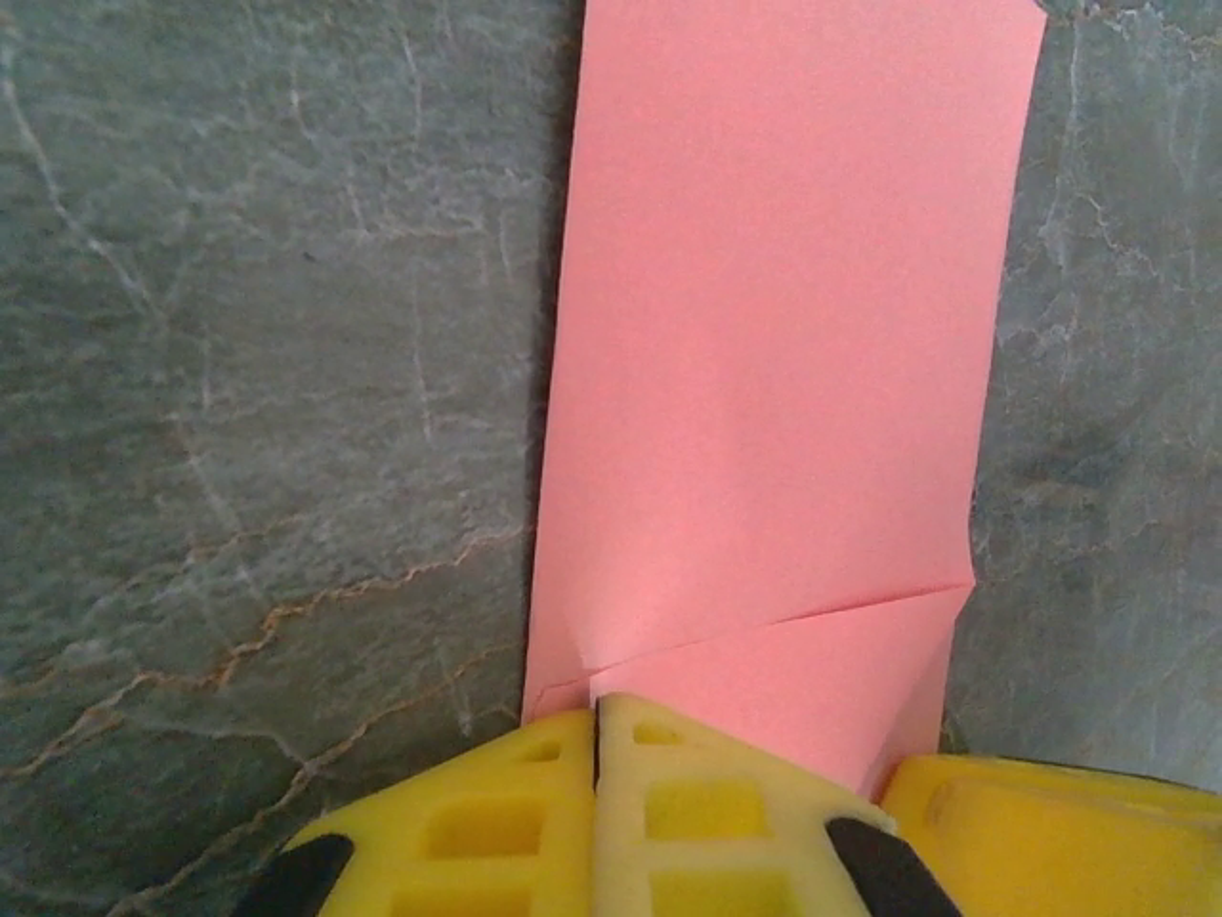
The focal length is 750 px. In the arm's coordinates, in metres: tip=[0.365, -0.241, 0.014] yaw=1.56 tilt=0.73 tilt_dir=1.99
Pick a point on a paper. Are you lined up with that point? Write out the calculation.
Paper: at (791, 180)
Spot straight below the gripper: (603, 732)
Offset right in the image: about 0.032 m
Offset up in the image: about 0.070 m
Image right, in the arm's axes = (cos(yaw), sin(yaw)) = (cos(1.56), sin(1.56)) = (0.011, 1.000)
Image up, in the arm's axes = (-sin(yaw), cos(yaw)) = (-1.000, 0.011)
Move = offset right * image right + offset up * image up = 0.032 * (0.011, 1.000) + 0.070 * (-1.000, 0.011) = (-0.070, 0.033) m
Goal = tip + move = (0.365, -0.241) + (-0.070, 0.033) = (0.295, -0.208) m
Distance to move = sqrt((-0.070)^2 + 0.033^2) = 0.077 m
Lined up (within 0.02 m)? 0.077 >= 0.02, so no
